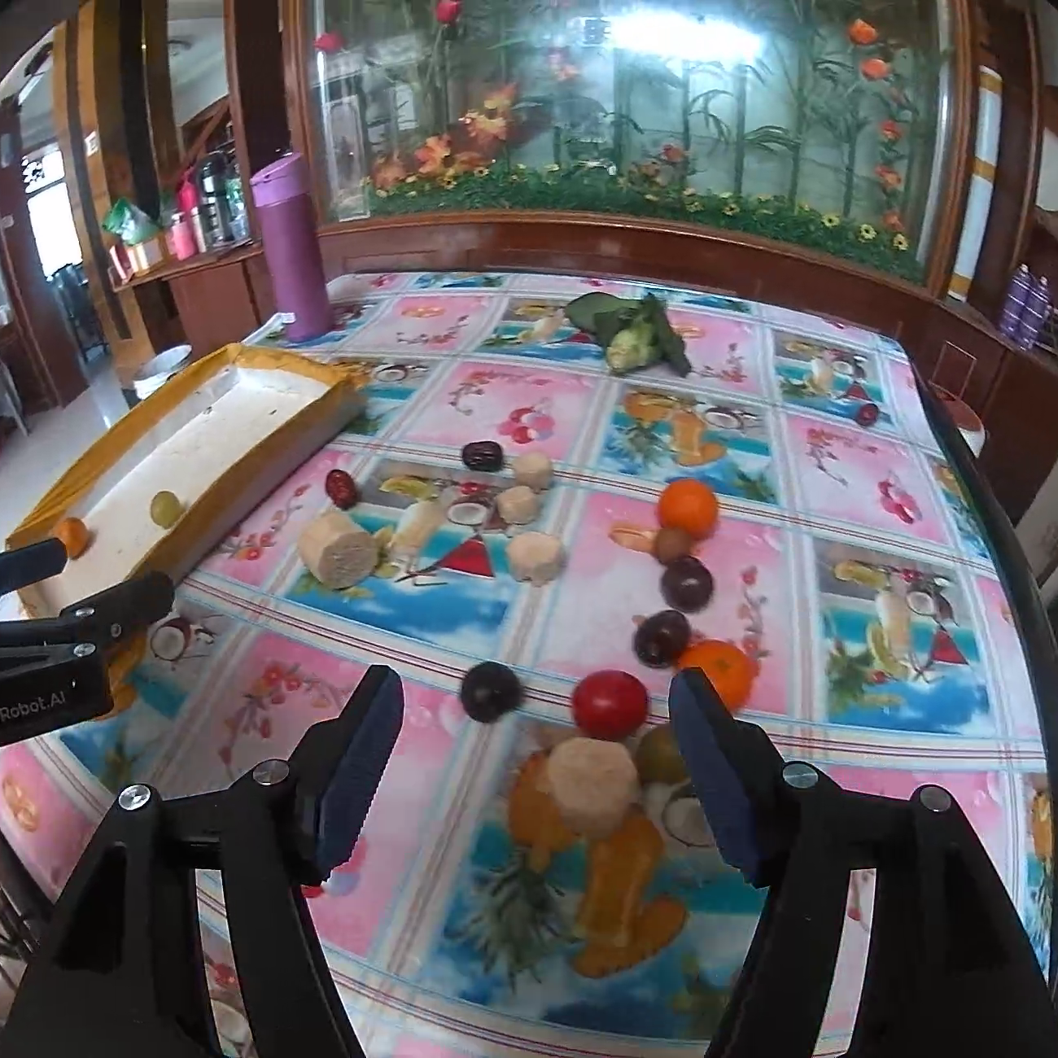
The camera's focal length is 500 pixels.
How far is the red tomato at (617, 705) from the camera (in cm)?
20.4
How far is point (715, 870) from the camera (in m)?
0.156
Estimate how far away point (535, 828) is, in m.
0.174
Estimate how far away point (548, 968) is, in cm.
13.2
